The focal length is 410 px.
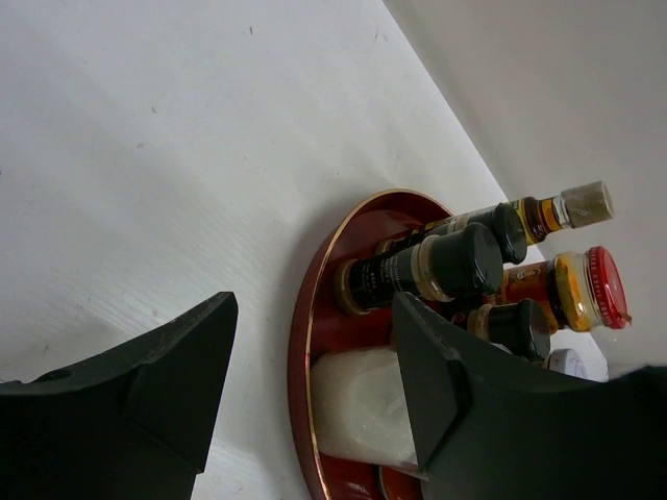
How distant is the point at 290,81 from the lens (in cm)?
30.5

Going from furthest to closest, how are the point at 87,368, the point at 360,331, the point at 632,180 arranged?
the point at 632,180 → the point at 360,331 → the point at 87,368

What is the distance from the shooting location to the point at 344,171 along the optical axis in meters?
0.329

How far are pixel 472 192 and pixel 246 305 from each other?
37.3cm

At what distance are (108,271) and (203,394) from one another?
102mm

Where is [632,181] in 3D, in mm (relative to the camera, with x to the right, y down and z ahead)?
(404, -98, 531)

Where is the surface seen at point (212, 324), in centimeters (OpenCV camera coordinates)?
(-3.4, 2.0, 12.1)

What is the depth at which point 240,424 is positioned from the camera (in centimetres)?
21.5

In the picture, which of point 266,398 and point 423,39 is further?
point 423,39

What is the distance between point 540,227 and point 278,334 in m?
0.209

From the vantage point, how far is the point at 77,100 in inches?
7.53

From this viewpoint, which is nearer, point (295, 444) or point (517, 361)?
point (517, 361)

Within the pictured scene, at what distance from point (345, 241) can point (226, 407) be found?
0.145 metres

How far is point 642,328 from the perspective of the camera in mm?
731

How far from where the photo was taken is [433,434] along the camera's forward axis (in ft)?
0.303

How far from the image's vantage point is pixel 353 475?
0.259 m

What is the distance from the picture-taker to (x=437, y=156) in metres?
0.458

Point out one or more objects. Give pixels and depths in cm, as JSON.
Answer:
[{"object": "white bottle", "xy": [360, 405], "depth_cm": 21.8}, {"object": "black-capped bottle", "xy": [417, 273], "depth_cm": 23.6}]
